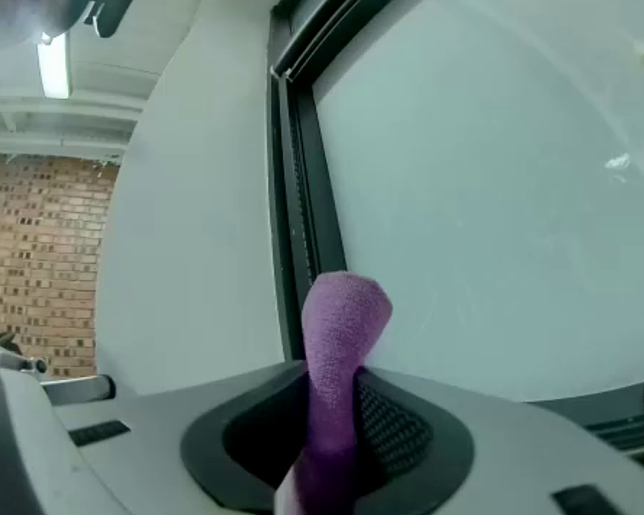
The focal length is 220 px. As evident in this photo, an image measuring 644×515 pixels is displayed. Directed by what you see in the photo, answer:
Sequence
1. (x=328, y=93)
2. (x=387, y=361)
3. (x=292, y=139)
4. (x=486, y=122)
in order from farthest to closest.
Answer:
(x=328, y=93), (x=292, y=139), (x=387, y=361), (x=486, y=122)

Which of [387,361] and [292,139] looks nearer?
[387,361]

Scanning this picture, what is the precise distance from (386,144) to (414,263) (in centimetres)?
18.0

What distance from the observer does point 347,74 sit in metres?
0.373

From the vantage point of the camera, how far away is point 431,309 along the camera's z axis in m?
0.230

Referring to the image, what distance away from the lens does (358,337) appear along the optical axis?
101mm

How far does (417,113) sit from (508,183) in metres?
0.158

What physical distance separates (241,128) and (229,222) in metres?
0.249

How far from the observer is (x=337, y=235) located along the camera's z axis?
358mm

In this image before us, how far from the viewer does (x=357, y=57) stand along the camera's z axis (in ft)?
1.139

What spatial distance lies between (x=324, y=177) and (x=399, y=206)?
172mm

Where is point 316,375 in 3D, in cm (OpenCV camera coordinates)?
(-0.3, 5.6, 9.7)

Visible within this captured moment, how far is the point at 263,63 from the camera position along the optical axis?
56.2 cm

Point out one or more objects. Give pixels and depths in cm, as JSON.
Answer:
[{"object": "cloth", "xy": [338, 348], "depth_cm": 9.9}]

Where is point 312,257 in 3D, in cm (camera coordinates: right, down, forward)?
(-1.4, 0.0, 31.9)

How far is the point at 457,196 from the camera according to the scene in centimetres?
20.5

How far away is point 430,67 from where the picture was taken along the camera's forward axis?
8.65 inches

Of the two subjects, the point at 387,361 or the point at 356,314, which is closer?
the point at 356,314
